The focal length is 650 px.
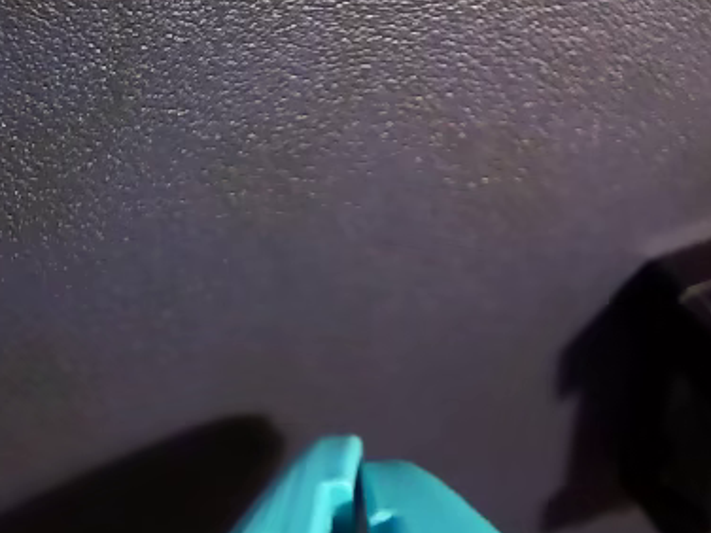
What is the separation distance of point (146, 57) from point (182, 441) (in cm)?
7.3

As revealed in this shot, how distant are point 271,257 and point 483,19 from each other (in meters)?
0.053

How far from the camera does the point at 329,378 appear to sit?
13.4 centimetres

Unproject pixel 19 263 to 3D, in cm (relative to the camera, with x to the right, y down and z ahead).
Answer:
(-5.4, 0.0, 10.3)

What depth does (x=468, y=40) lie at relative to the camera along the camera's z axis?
4.46 inches

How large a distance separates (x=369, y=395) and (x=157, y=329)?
0.159 ft

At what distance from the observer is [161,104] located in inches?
3.98

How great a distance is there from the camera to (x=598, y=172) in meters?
0.134

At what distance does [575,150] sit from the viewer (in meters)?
0.130

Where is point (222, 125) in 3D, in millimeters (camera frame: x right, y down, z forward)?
(-21, -22, 105)

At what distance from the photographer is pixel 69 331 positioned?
11.1cm

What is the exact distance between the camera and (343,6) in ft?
0.342

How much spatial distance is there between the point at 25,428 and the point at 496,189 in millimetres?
99

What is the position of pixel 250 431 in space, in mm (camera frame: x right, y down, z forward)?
(-22, 35, 134)

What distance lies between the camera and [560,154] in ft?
0.422

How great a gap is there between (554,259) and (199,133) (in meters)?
0.078

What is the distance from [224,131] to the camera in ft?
0.347
